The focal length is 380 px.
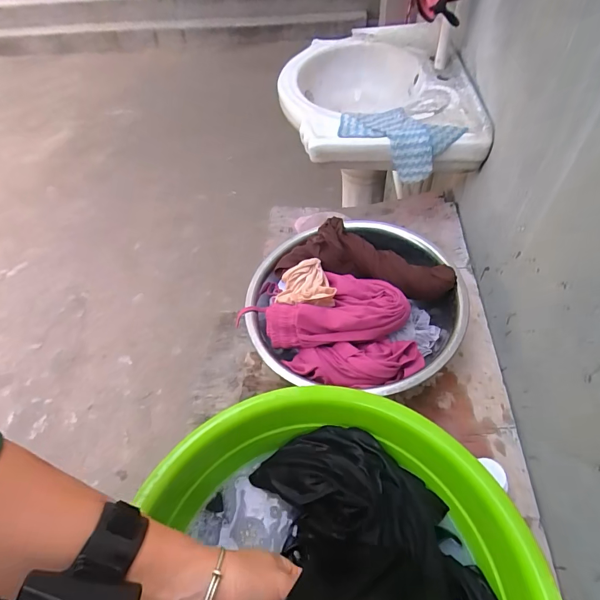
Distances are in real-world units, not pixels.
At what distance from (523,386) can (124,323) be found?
4.519ft

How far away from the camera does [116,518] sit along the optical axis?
0.920ft

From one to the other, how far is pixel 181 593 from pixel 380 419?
27.2 cm

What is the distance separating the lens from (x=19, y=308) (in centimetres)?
157.9

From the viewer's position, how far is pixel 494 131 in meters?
0.65

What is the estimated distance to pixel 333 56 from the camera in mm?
961

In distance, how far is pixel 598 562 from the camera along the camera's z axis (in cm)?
40.0

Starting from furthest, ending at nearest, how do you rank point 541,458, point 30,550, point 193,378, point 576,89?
point 193,378, point 541,458, point 576,89, point 30,550

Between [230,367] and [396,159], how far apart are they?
1.720ft

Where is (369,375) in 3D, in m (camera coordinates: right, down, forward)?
(0.105, 0.114, 0.572)

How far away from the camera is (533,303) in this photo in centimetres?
53.8

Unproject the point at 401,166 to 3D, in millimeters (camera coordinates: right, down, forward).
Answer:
(183, -240, 680)

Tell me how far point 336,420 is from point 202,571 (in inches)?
9.38

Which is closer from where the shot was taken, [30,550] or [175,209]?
[30,550]

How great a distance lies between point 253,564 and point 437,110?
30.90 inches

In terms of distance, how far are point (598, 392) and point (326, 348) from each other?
34.4 centimetres

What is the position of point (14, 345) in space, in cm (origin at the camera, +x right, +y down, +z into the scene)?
(-107.9, 17.3, 142.8)

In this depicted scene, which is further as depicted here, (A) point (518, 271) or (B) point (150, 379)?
(B) point (150, 379)

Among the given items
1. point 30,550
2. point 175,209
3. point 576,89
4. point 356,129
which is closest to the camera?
point 30,550

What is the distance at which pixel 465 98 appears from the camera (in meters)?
0.72

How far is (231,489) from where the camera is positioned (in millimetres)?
482

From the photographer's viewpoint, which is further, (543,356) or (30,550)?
(543,356)

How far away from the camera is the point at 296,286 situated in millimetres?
642
